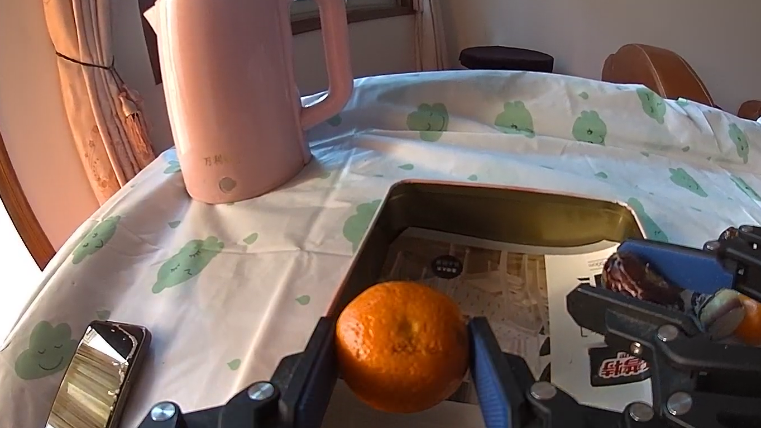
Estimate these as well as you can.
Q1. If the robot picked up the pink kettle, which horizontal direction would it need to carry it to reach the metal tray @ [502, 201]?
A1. right

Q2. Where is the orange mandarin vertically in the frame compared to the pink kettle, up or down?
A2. down

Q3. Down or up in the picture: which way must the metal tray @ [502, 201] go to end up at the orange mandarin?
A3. down

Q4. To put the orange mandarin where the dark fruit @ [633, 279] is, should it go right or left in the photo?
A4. right

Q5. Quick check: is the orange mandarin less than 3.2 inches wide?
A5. yes

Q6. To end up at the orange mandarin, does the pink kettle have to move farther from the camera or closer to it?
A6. closer

